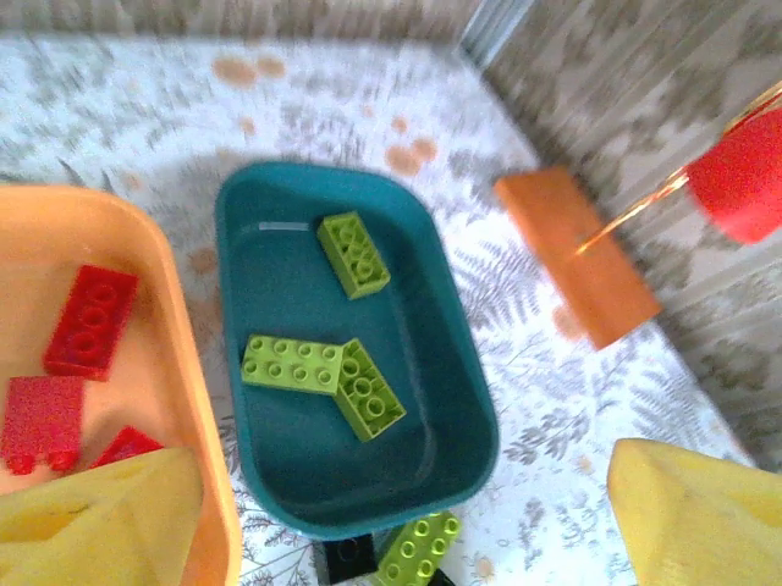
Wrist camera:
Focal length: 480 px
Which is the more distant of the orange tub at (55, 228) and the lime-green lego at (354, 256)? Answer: lime-green lego
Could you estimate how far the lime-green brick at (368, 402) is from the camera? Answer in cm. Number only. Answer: 32
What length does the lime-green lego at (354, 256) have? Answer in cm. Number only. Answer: 7
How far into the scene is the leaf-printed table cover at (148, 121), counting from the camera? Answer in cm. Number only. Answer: 38
